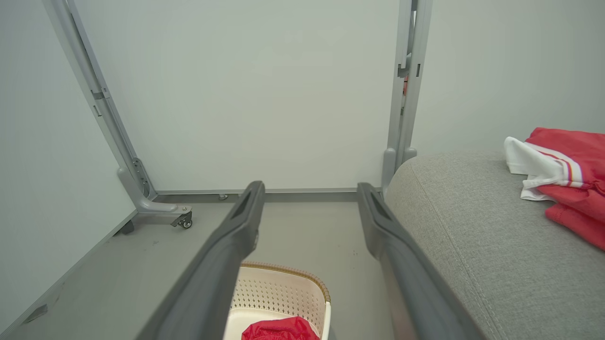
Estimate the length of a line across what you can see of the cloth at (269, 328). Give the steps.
True span ≈ 12.5 cm
Opposite edges: (247, 328), (311, 328)
Span in the image = 311 − 247 = 64 px
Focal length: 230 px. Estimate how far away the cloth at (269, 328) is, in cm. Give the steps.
Distance = focal length × true span ÷ span in the image = 230 × 12.5 ÷ 64 = 44.9 cm
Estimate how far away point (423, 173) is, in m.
0.45
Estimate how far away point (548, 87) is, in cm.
63.5
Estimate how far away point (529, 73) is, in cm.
62.6
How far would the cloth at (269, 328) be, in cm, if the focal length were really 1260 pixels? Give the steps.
Distance = focal length × true span ÷ span in the image = 1260 × 12.5 ÷ 64 = 246.1 cm
